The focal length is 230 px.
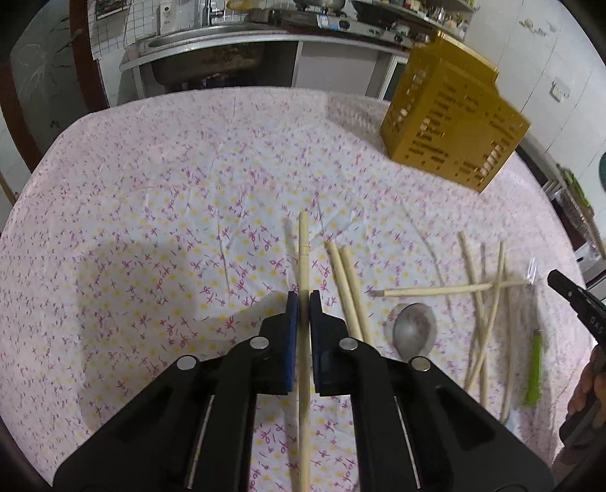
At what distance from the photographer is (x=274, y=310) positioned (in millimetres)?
137

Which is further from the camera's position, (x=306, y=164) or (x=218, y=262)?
(x=306, y=164)

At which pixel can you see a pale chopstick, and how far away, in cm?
(303,250), 14.5 cm

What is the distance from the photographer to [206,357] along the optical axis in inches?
4.52

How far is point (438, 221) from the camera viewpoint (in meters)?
0.201

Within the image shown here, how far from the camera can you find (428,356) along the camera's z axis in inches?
5.24

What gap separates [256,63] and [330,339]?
96.6 centimetres

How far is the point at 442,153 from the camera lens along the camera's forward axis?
8.53 inches

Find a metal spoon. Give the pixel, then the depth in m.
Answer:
(415, 329), 0.141 m

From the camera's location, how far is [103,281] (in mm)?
121

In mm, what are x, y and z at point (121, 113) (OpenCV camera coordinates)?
(-272, -191, 230)

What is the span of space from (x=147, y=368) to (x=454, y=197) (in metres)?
0.323

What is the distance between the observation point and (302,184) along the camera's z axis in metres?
0.193

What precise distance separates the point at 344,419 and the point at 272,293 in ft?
0.301

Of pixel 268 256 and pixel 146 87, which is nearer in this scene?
pixel 268 256

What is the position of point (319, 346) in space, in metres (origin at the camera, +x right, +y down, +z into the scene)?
(0.006, 0.037, 0.077)

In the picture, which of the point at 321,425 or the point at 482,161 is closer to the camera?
the point at 321,425

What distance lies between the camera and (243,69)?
2.262 ft

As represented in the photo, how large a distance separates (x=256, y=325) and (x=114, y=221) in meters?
0.144
